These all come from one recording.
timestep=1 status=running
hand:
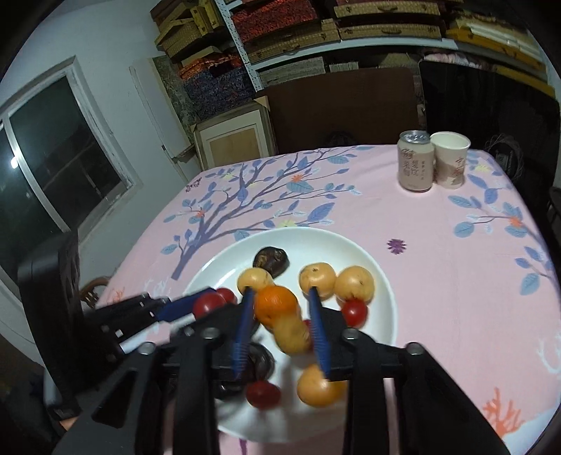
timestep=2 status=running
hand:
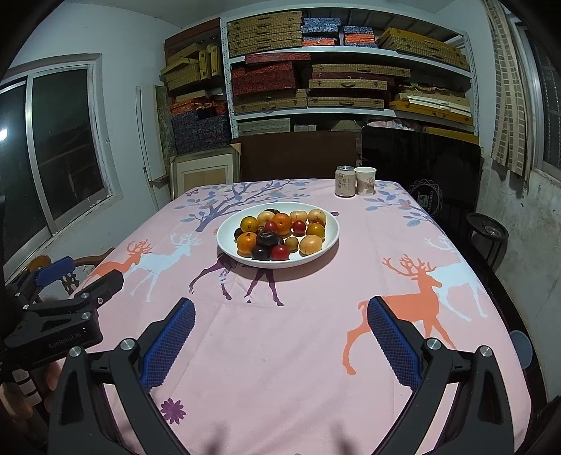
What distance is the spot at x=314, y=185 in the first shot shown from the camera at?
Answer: I'd estimate 401 mm.
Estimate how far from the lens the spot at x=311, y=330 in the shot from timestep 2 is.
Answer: It's about 269 mm away.
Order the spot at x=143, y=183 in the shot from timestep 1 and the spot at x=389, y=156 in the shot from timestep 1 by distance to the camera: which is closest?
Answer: Should be the spot at x=389, y=156 in the shot from timestep 1.
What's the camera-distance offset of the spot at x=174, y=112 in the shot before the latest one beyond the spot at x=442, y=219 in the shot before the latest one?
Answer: 997 mm.
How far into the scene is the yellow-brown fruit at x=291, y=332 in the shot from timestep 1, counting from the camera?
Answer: Looks like 159 mm.
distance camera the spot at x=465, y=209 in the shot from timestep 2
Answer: Looks like 1203 mm.
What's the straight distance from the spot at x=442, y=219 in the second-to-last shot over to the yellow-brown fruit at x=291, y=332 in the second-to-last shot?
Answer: That's roughly 267 mm.
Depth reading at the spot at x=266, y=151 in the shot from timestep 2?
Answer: Approximately 1458 mm.
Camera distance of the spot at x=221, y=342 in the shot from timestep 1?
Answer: Roughly 76 mm.
